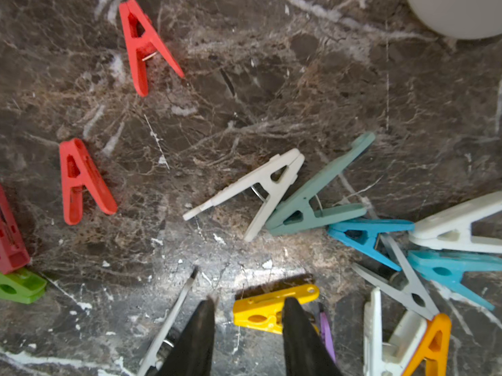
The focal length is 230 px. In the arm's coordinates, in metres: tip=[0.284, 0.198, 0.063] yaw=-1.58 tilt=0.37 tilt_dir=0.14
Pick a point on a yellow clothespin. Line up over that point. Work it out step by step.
Yellow clothespin: pixel (261, 308)
Going straight down, the gripper lands at: (253, 255)
Error right in the picture ~ 0.006 m
Error up in the picture ~ -0.028 m
Picture right, in the arm's axes = (cos(yaw), sin(yaw)) = (cos(-1.58), sin(-1.58)) = (-0.009, -1.000)
Picture up, in the arm's axes = (-sin(yaw), cos(yaw)) = (1.000, -0.009)
Move = error right * picture right + error up * picture up = 0.006 * (-0.009, -1.000) + (-0.028) * (1.000, -0.009) = (-0.028, -0.006) m
New position = tip + move = (0.284, 0.198) + (-0.028, -0.006) = (0.256, 0.192) m
Distance to move = sqrt((-0.028)**2 + (-0.006)**2) = 0.029 m
Lined up to begin with (within 0.02 m)? 0.029 >= 0.02, so no
